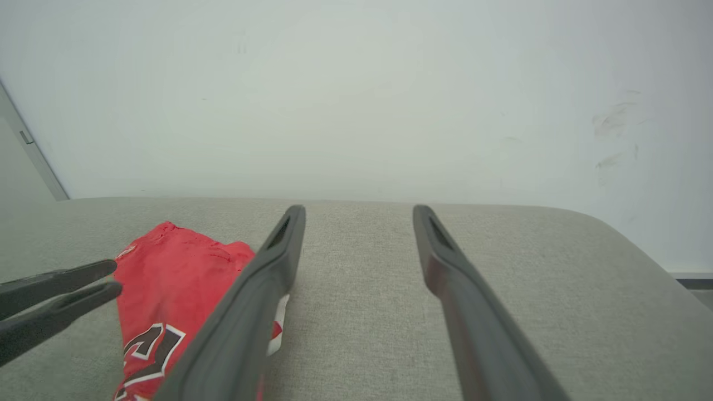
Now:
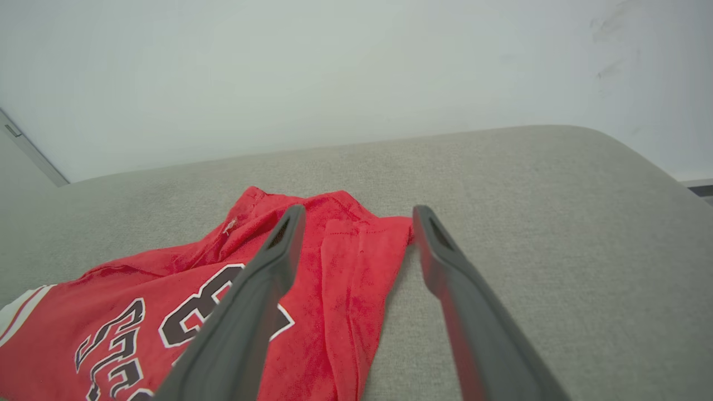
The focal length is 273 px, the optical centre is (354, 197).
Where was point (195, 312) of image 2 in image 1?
hidden
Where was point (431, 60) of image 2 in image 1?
[444, 133]
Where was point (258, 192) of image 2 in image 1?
hidden
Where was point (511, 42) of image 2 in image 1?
[518, 127]
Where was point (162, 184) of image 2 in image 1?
[167, 217]
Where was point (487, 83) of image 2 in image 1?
[493, 160]
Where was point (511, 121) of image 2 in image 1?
[514, 197]
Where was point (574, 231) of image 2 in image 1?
[582, 329]
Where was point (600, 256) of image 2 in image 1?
[608, 359]
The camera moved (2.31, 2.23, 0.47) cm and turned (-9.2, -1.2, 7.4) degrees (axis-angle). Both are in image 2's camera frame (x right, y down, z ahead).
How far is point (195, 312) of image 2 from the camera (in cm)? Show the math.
In image 1: hidden, so can't triangulate
Estimated depth ~ 22.4 cm
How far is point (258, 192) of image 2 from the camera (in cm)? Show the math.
In image 1: hidden, so can't triangulate
Estimated depth ~ 34.6 cm
